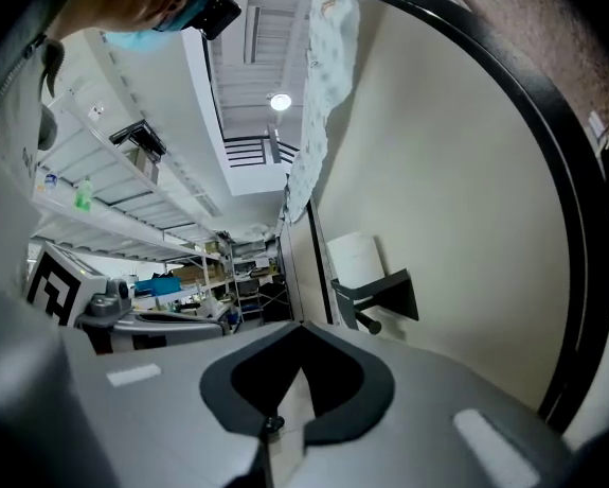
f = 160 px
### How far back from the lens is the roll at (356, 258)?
11.4 inches

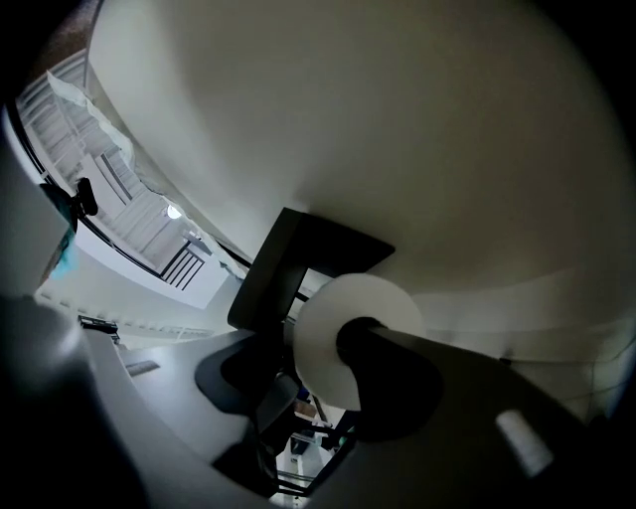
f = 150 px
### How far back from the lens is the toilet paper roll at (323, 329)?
3.4 inches

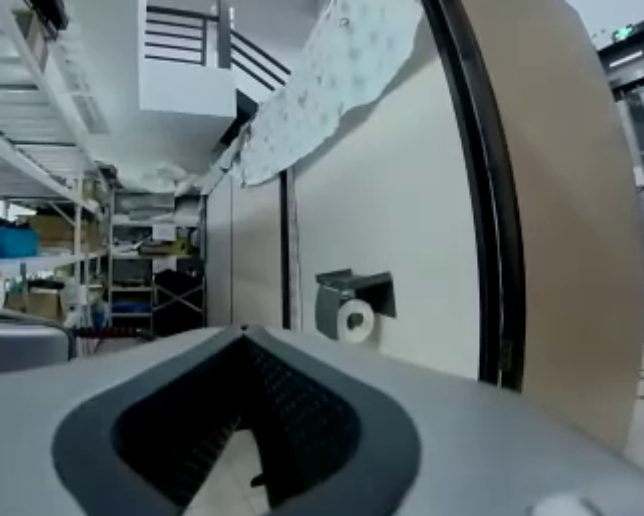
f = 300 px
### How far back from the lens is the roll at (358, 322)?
26.1 inches

